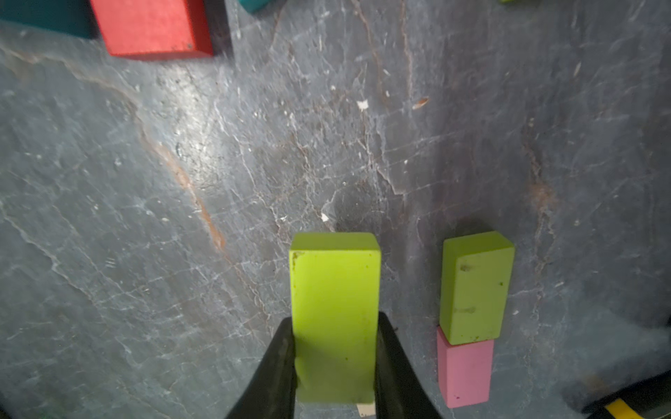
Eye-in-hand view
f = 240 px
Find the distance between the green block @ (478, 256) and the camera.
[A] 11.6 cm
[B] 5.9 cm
[A] 11.6 cm
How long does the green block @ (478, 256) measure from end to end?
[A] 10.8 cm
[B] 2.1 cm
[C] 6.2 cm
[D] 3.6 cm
[C] 6.2 cm
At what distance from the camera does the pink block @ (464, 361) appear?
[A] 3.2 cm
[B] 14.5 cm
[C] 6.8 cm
[B] 14.5 cm
